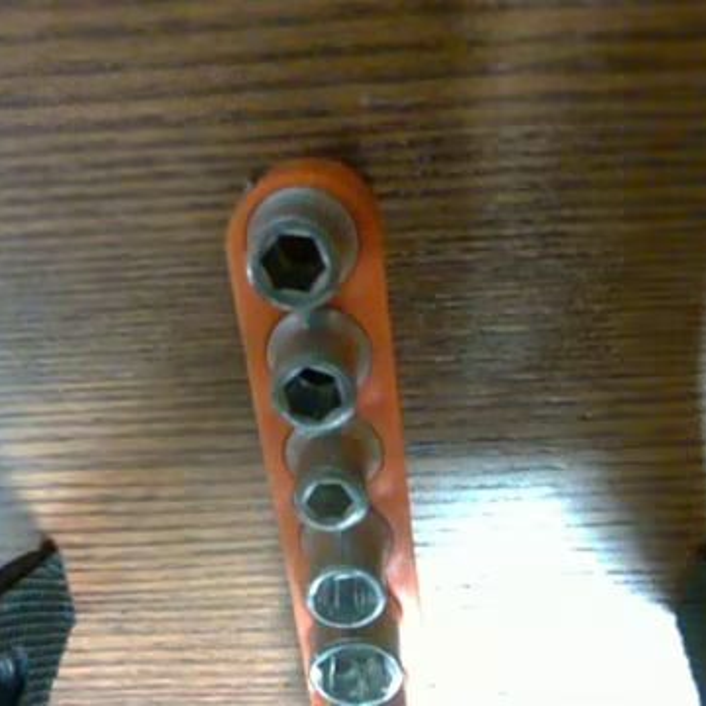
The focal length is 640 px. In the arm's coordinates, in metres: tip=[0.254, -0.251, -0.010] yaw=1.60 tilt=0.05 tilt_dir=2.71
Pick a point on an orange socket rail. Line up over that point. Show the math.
Orange socket rail: at (322, 175)
Where the gripper would land: (365, 584)
Gap right in the image ≈ -0.004 m
Gap up in the image ≈ 0.059 m
Image right, in the arm's axes = (cos(yaw), sin(yaw)) = (cos(1.60), sin(1.60)) = (-0.029, 1.000)
Image up, in the arm's axes = (-sin(yaw), cos(yaw)) = (-1.000, -0.029)
Move = gap right · image right + gap up · image up = -0.004 · (-0.029, 1.000) + 0.059 · (-1.000, -0.029) = (-0.059, -0.006) m
New position = tip + move = (0.254, -0.251) + (-0.059, -0.006) = (0.195, -0.257) m
Distance to move = √((-0.059)² + (-0.006)²) = 0.059 m
Lined up before the move (within 0.02 m)? 0.059 ≥ 0.02, so no
